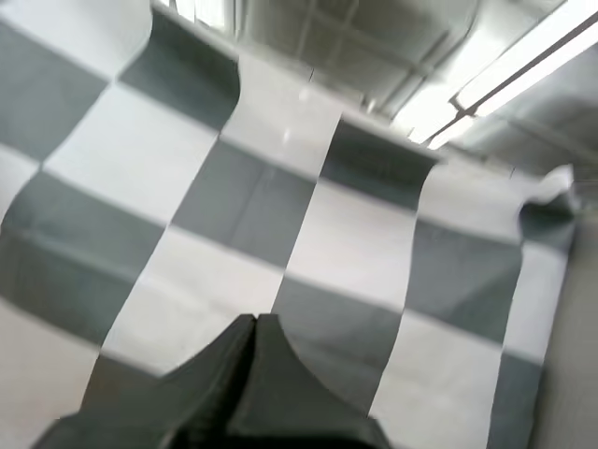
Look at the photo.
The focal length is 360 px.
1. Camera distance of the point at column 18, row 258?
Around 0.405 metres.
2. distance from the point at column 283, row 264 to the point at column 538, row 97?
Around 2.275 metres.
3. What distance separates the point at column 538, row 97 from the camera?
Around 2.075 metres.
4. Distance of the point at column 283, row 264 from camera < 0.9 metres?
Yep.
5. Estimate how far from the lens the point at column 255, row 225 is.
Around 0.481 metres.
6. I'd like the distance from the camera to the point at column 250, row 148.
Around 0.525 metres.
